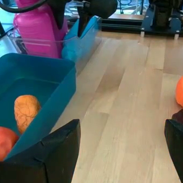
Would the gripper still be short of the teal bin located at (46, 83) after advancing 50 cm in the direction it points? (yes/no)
No.
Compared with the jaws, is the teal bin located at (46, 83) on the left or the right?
That's left.
